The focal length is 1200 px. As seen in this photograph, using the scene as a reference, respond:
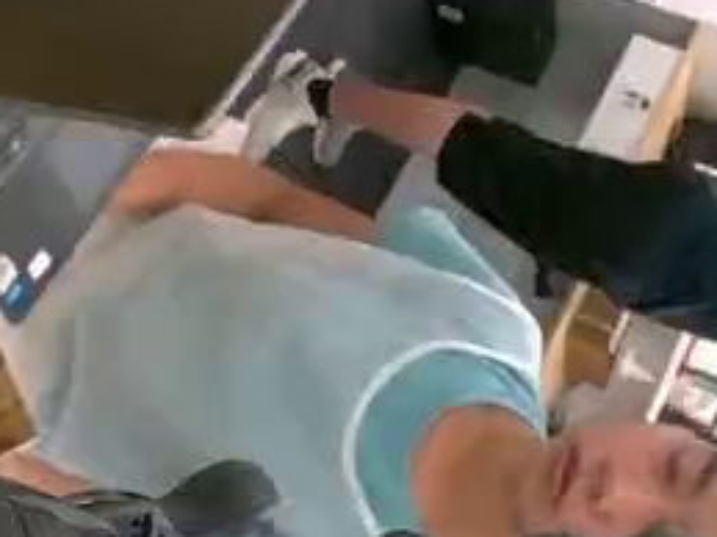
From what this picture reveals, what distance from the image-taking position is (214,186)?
3.737 feet

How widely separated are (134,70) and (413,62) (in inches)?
128.13

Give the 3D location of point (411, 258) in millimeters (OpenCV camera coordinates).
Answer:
(49, -10, 1102)

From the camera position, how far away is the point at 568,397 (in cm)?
327.0

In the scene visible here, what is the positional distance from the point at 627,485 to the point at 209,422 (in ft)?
1.14

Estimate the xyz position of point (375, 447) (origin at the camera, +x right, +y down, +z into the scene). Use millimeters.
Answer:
(14, 143, 971)

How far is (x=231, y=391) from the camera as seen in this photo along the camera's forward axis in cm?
101.3

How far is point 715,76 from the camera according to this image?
335.6 cm

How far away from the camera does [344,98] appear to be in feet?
9.51

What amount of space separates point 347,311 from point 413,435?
0.416 feet

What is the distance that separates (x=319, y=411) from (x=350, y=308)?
99mm

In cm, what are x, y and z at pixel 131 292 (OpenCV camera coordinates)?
(-20.0, 2.0, 107.0)

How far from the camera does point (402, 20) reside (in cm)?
336.4

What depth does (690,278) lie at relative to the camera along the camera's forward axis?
2.38 metres

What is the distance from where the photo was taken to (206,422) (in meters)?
1.01

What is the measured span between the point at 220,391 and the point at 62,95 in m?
0.62

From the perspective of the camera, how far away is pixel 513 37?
3.46 m
